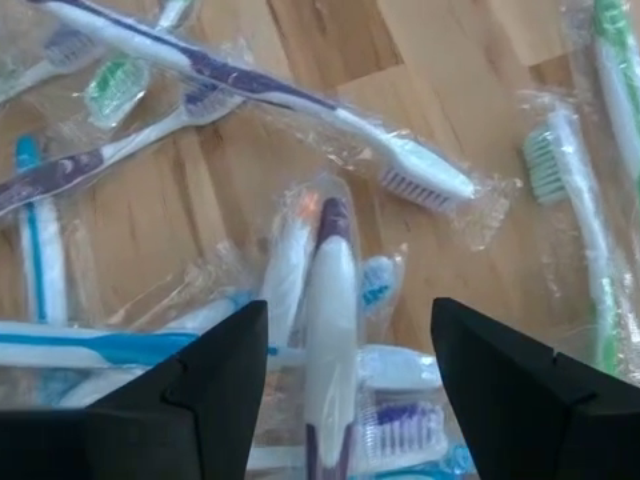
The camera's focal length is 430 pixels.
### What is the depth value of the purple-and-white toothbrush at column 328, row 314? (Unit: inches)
5.0

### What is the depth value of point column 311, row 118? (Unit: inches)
5.6

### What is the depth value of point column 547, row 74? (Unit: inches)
6.4

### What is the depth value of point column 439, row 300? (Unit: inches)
4.1

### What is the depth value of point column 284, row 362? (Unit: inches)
5.0

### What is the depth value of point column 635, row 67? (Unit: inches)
6.1

